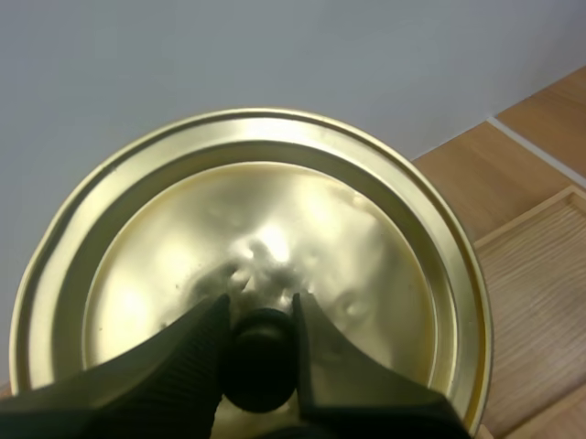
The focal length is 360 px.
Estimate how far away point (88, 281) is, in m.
0.139
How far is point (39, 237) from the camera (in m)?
0.303
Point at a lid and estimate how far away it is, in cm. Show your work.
Location: (261, 206)
Edge pixels: (42, 241), (482, 280)
Size in the image = √((482 − 42)² + (280 − 241)²) = 442 px
Real size ≈ 16.9 cm
Distance from the camera = focal length × real size ÷ size in the image = 360 × 16.9 ÷ 442 = 13.8 cm
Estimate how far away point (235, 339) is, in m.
0.113
